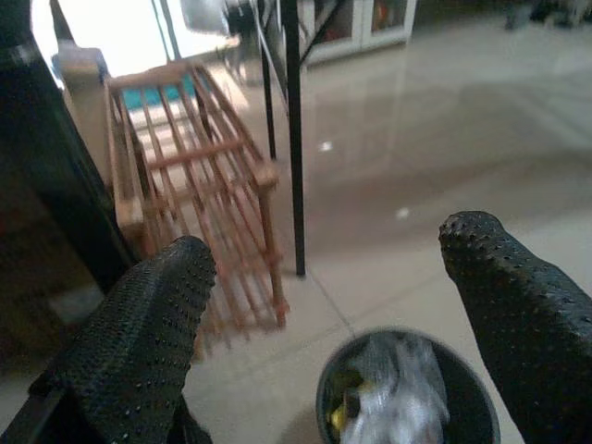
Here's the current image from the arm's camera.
Prompt: Along the viewing direction, how far away is the spot at pixel (404, 332)?
[a] 14.9 cm [b] 7.4 cm [c] 61.5 cm [d] 30.3 cm
Response: c

Prompt: Along the viewing direction, how far away is the bin at (408, 393)?
[a] 207.4 cm [b] 385.5 cm [c] 60.0 cm [d] 111.6 cm
Response: c

Prompt: Along the viewing direction, how far away is the spot at pixel (35, 132)?
[a] 45.4 cm [b] 26.0 cm [c] 138.9 cm [d] 79.4 cm
Response: a

Prompt: Along the viewing direction, how far away is the spot at pixel (8, 138)?
[a] 9.5 cm [b] 20.5 cm [c] 44.2 cm [d] 4.4 cm
Response: c

Prompt: Along the viewing direction, how far away is the spot at pixel (226, 290)?
[a] 31.1 cm [b] 98.9 cm [c] 55.5 cm
Response: b

Prompt: Along the viewing direction, how far away is the spot at pixel (159, 84)?
[a] 56.7 cm [b] 196.0 cm [c] 129.7 cm [d] 85.7 cm
Response: d

